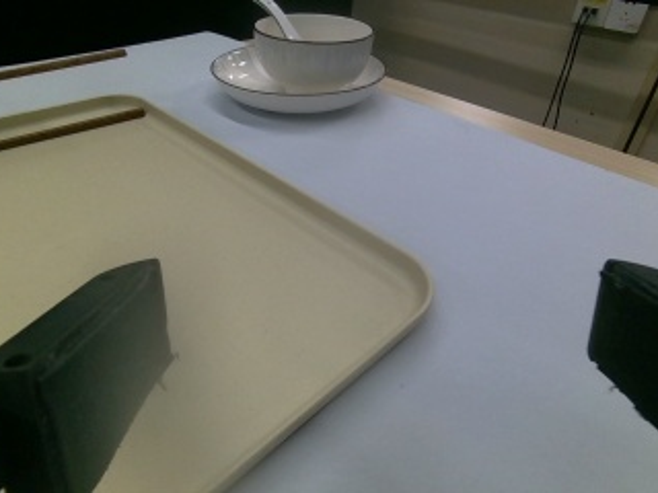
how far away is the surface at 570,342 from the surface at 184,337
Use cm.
19.6 centimeters

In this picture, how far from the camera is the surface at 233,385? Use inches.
7.9 inches

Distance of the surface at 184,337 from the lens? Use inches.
8.7 inches

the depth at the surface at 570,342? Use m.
0.226 meters

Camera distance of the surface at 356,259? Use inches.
10.6 inches

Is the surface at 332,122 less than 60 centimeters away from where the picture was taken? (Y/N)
Y

